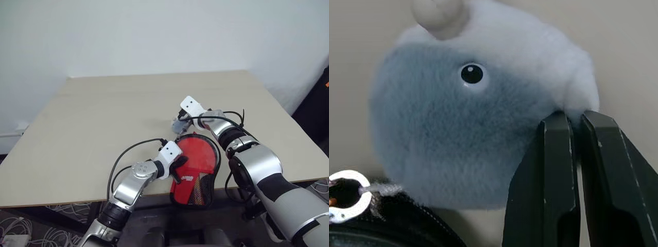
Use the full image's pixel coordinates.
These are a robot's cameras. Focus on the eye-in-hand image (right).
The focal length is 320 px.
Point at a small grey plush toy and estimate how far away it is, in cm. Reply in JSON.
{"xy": [466, 136], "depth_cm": 9.7}
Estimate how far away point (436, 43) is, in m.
0.102
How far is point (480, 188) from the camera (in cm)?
9.9
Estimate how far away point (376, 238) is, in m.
0.118
